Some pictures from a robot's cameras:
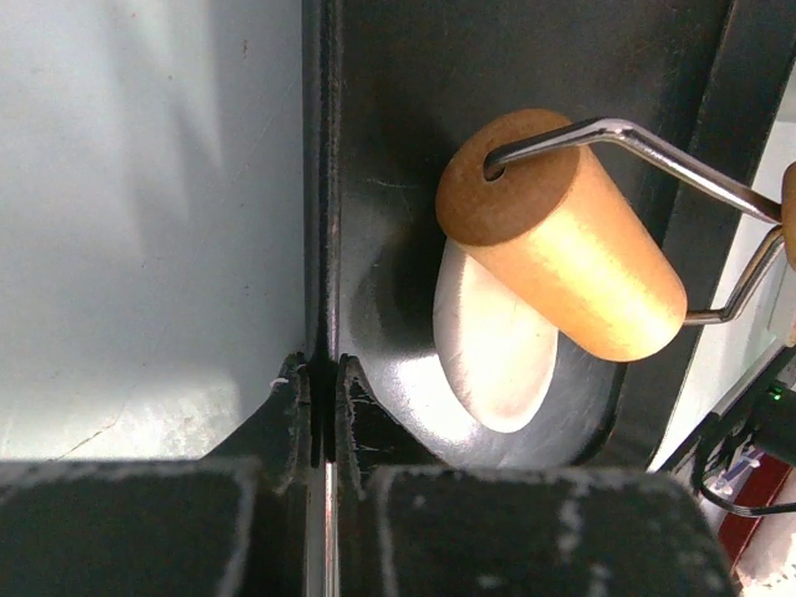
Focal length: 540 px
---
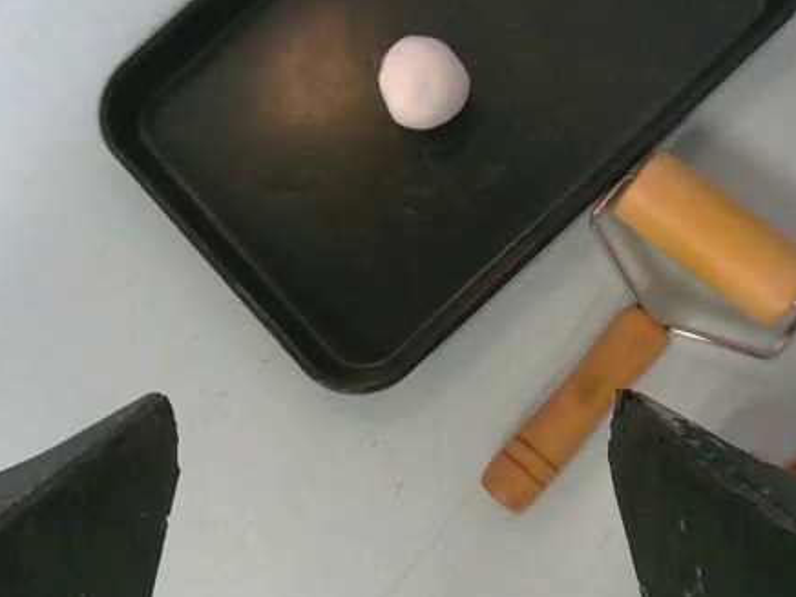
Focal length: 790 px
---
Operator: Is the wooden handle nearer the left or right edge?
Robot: right
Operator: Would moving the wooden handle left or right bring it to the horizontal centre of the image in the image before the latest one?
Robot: left
